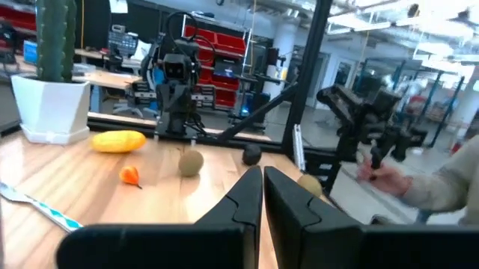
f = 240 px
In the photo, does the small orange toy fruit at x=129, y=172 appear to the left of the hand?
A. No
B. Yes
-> B
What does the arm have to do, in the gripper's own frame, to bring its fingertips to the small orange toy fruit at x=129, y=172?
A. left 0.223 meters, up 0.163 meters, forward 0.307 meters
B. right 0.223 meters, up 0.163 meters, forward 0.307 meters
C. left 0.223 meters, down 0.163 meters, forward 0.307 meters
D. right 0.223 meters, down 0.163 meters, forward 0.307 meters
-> C
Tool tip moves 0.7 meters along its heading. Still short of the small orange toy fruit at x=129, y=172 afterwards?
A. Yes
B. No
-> B
